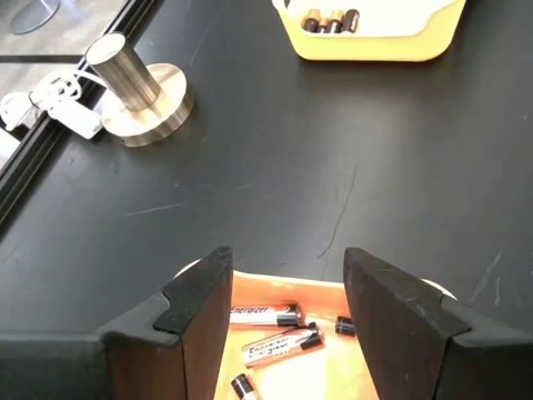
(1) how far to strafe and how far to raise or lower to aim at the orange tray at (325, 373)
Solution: Right 33mm / down 123mm.
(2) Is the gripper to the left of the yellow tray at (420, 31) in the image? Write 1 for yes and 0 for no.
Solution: 1
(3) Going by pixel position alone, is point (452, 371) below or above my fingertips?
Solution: Below.
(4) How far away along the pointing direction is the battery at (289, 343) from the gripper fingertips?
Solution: 90mm.
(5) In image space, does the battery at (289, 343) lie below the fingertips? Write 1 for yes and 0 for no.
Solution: 1.
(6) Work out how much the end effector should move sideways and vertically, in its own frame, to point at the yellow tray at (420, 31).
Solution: Right 137mm / up 92mm.
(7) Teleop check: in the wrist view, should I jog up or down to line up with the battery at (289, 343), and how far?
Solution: Down 108mm.
